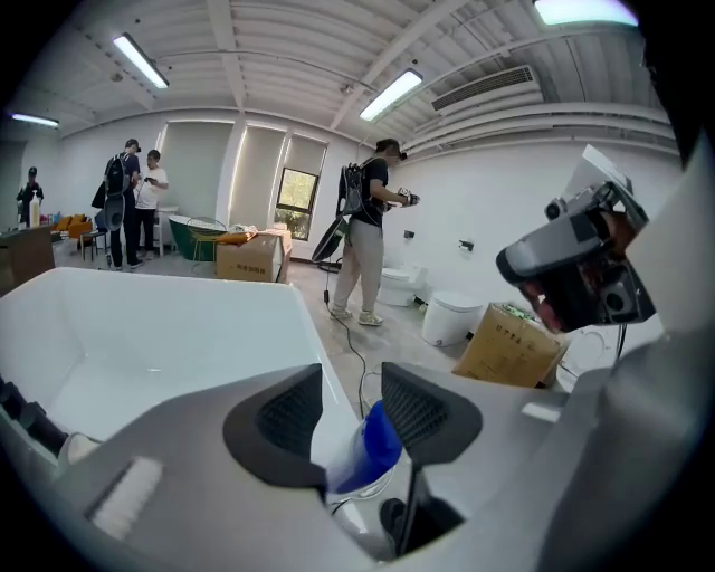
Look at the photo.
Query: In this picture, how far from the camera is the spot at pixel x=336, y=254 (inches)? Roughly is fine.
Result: The spot at pixel x=336, y=254 sits about 146 inches away.
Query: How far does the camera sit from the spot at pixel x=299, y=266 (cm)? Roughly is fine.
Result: Roughly 316 centimeters from the viewpoint.
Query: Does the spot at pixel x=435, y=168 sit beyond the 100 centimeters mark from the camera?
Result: Yes
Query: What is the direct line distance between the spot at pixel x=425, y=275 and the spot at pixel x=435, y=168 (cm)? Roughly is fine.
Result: Straight line: 189 centimeters.
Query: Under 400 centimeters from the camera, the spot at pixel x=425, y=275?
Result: Yes
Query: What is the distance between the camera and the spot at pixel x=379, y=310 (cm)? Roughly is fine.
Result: It's roughly 212 centimeters from the lens.
